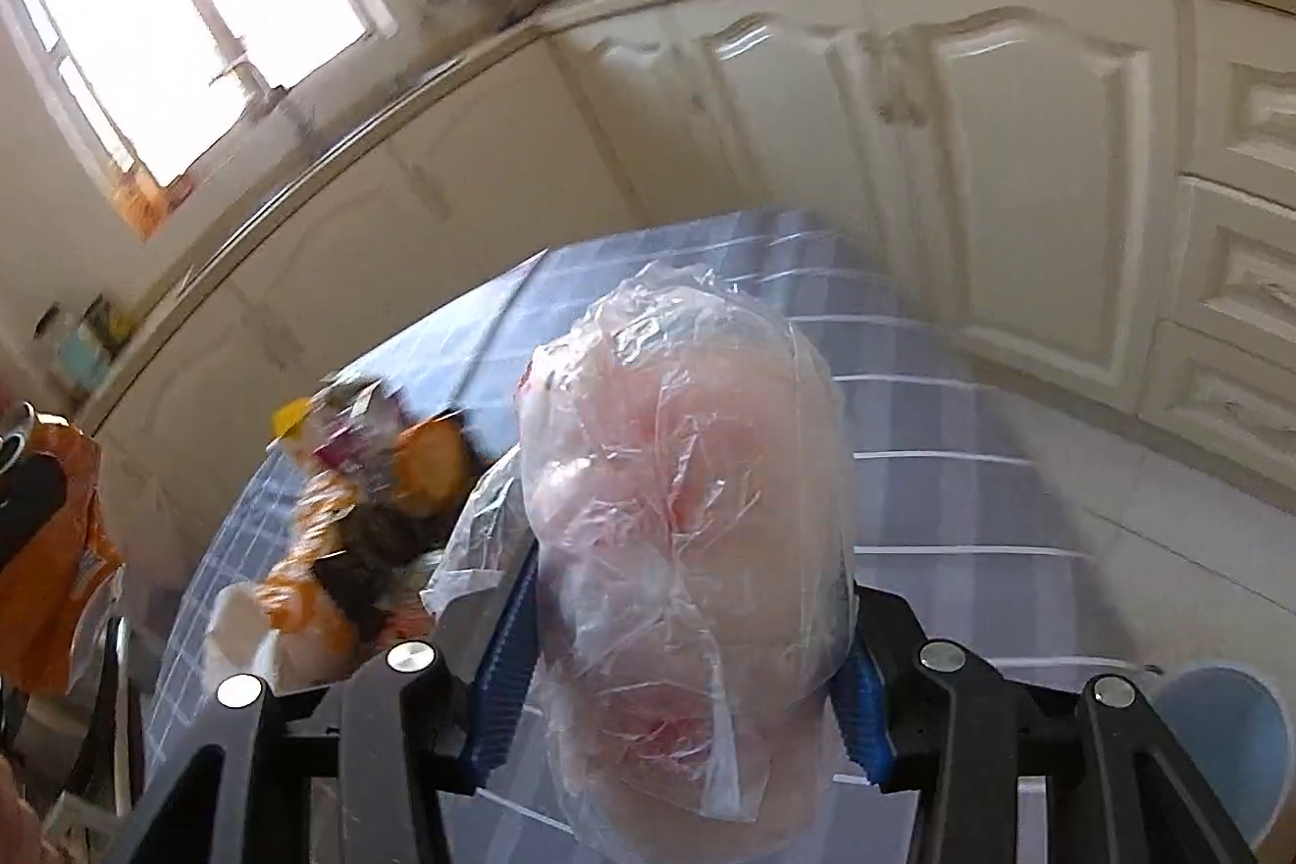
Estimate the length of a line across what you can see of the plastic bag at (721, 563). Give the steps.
Physical span ≈ 5.0 cm
Edges: (540, 580), (850, 551)
Span in pixels = √((850 − 540)² + (580 − 551)²) = 311 px
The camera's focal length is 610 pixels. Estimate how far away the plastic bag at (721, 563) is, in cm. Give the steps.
Depth = focal length × physical span / span in pixels = 610 × 5.0 / 311 = 9.8 cm
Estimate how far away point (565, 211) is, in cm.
138.4
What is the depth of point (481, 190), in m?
1.229
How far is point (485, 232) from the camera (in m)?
1.273
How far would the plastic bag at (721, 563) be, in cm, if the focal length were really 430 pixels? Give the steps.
Depth = focal length × physical span / span in pixels = 430 × 5.0 / 311 = 6.9 cm
